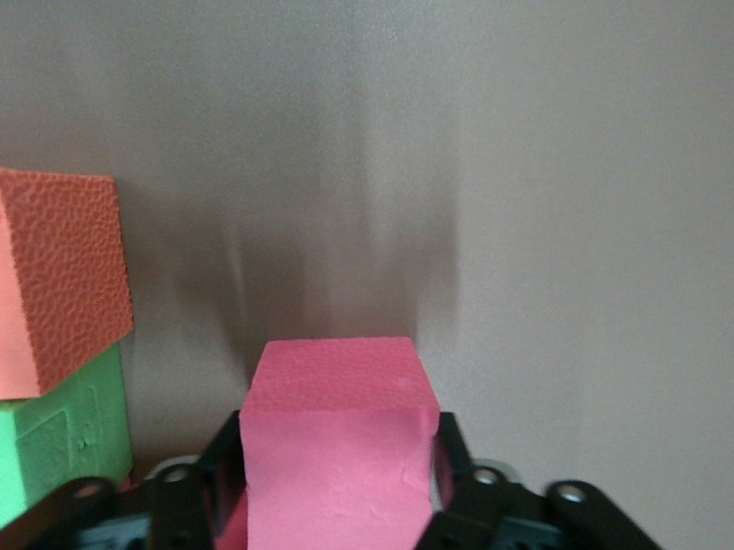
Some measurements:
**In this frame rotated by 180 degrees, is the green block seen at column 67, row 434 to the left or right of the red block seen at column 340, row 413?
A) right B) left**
A

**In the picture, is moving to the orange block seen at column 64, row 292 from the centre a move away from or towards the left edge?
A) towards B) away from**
A

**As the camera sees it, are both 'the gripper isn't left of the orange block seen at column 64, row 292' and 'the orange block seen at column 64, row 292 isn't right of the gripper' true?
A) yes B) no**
A

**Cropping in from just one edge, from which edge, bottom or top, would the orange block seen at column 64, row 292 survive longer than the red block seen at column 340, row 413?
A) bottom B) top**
A

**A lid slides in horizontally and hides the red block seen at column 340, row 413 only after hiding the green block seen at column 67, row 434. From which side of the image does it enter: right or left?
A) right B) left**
B

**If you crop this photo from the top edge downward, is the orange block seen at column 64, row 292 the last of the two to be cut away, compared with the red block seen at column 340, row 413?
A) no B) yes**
A

